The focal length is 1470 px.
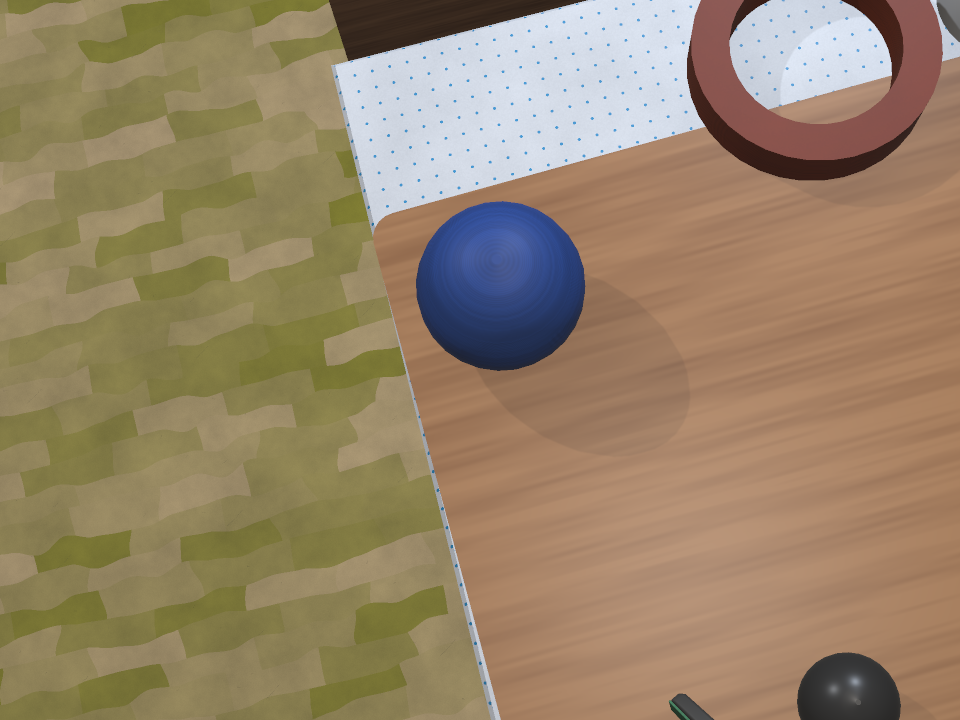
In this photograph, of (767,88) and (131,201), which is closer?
(767,88)

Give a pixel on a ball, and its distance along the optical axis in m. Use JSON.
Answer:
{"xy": [848, 690], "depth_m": 0.564}

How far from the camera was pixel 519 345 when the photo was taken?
0.592 meters

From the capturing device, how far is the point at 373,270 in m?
1.582

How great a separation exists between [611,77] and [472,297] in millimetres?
156

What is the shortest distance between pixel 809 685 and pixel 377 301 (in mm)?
1044

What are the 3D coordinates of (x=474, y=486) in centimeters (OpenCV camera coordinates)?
(-0.2, 5.4, 63.2)

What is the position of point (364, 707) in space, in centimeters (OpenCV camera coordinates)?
(-11.5, 34.7, 146.7)

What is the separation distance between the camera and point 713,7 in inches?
25.80

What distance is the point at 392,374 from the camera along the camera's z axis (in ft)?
5.092

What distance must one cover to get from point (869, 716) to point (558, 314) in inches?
7.74

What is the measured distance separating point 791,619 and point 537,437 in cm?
13.1

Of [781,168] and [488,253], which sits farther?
[781,168]

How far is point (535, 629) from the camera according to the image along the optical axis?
0.615 metres

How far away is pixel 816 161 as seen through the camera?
636mm

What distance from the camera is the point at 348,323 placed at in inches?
61.77

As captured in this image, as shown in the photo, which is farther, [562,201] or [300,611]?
[300,611]

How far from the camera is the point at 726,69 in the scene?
0.648 metres
